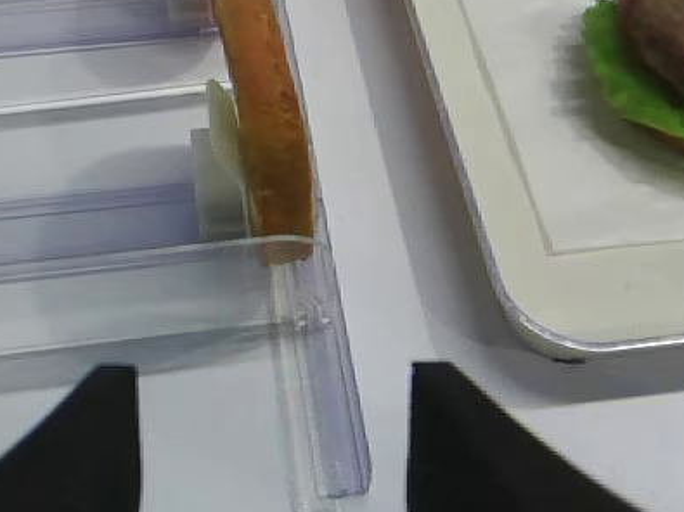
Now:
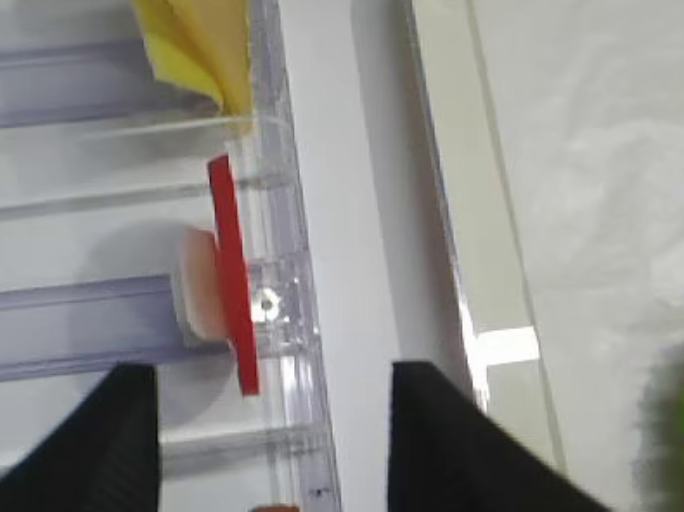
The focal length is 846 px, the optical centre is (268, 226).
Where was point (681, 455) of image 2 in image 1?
[592, 77]
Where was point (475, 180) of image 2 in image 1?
out of view
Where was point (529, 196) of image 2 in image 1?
out of view
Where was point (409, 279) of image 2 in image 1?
out of view
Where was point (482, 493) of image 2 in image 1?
on the gripper
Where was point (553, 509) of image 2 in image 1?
on the gripper
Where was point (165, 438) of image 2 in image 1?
[154, 84]
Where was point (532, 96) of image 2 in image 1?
out of view
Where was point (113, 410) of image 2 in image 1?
on the gripper
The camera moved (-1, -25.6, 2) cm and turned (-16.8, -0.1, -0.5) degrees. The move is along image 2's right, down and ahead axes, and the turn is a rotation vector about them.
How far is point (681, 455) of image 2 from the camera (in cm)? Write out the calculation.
In image 1: (592, 77)
Lens distortion: small
With the camera's turn undone = (592, 77) rotated by (16.8, 0.1, 0.5) degrees = (630, -198)
Disparity in y = -198 - 455 = -653 px
Pixels from centre = -198 - 226 = -424 px
Depth = (focal length * move down - pixels from centre * move ahead) / disparity = (846 * (-25.6) - (-424) * 2) / (-653) = (-21657.6 - (-848)) / (-653) = -20809.6 / (-653) = 31.9 cm
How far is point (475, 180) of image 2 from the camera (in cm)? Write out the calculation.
In image 1: out of view, so can't triangulate
Estimated depth: about 35.5 cm
